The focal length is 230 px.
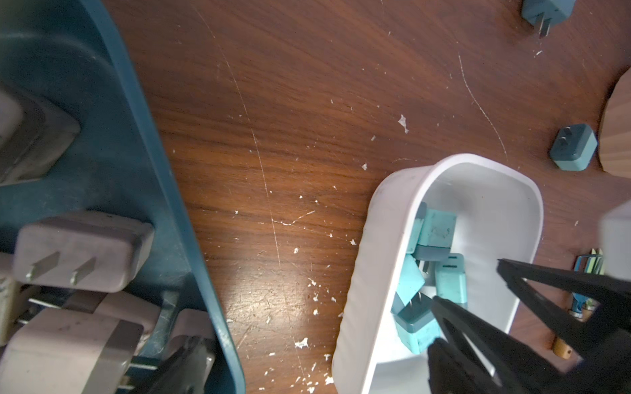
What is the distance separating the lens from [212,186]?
0.159m

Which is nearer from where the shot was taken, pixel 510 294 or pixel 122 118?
pixel 122 118

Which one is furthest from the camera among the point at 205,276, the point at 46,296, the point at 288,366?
the point at 288,366

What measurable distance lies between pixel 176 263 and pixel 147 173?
0.059 m

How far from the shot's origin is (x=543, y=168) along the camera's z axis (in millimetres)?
320

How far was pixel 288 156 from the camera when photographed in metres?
0.177

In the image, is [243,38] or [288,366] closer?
[243,38]

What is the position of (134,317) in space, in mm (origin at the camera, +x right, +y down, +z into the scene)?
(-107, 67, 130)

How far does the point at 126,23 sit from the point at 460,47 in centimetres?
27.2

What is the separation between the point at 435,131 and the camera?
234 mm

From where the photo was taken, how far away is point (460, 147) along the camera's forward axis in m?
0.252

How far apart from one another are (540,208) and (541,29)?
0.629 ft

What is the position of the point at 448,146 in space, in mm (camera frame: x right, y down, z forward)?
(142, -51, 244)

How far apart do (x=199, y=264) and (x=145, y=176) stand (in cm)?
7.7

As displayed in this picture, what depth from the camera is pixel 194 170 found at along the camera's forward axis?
15.3 cm

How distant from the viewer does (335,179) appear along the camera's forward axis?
196 mm

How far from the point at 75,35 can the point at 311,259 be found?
19.5cm

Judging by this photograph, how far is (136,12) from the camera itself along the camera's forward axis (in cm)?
12.9

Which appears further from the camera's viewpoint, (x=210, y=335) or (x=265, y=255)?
(x=265, y=255)

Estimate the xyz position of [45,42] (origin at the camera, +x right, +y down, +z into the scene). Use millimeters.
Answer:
(-137, -74, 114)

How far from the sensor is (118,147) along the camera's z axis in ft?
0.436

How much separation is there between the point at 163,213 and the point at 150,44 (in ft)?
0.311

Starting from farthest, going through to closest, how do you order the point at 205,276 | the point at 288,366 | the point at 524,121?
1. the point at 524,121
2. the point at 288,366
3. the point at 205,276
